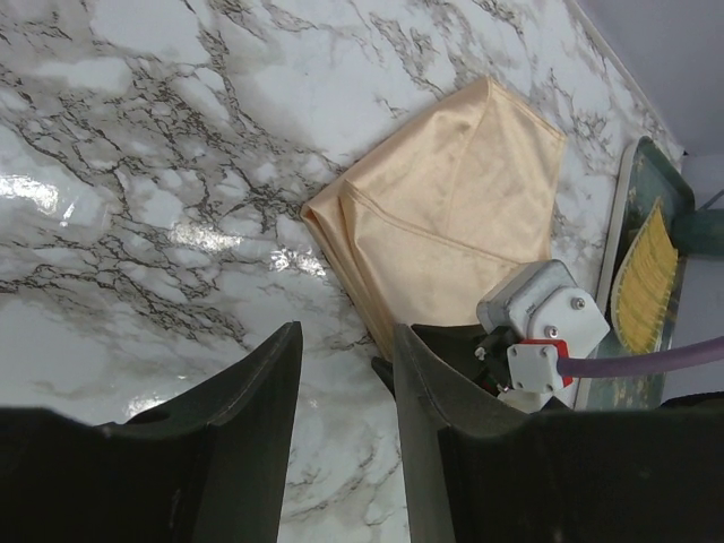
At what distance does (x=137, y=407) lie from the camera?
0.249 m

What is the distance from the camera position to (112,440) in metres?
0.042

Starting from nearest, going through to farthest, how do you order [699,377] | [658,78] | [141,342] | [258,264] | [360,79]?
[141,342]
[258,264]
[360,79]
[658,78]
[699,377]

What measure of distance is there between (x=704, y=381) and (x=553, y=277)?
29.34 inches

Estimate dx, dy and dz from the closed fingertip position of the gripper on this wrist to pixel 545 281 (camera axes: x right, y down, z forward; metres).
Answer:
(0.087, -0.017, 0.049)

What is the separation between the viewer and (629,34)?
0.549 meters

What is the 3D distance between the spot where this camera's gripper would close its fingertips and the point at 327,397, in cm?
19.8

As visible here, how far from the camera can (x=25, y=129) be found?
0.675ft

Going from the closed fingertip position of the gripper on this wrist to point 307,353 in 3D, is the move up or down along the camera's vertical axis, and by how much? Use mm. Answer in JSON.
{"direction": "down", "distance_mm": 36}

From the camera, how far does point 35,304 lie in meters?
0.214

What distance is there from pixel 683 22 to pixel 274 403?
0.658 metres

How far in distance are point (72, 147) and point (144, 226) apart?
0.050 meters

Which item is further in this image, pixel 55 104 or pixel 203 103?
pixel 203 103

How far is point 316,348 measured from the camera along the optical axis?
1.054 feet

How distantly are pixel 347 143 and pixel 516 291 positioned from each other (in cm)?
18.1

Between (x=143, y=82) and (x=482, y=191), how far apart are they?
299 mm

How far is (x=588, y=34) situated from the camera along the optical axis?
1.726 feet

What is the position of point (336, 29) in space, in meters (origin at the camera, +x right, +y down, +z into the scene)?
(-0.020, -0.172, 0.306)

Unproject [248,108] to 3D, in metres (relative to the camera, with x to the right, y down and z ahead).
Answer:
(-0.072, -0.104, 0.271)

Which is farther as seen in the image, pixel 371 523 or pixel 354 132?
pixel 371 523

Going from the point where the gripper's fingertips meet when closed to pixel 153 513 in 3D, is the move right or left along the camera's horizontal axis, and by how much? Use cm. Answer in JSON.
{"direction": "left", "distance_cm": 2.0}

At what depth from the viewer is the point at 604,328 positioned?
7.98 inches

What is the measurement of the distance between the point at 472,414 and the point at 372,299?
9.87 inches

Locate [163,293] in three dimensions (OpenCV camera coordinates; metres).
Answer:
(-0.115, 0.009, 0.252)

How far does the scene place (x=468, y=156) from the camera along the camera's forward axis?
40.3cm

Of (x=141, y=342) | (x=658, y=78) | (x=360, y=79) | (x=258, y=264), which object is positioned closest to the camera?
(x=141, y=342)

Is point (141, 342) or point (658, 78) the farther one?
point (658, 78)
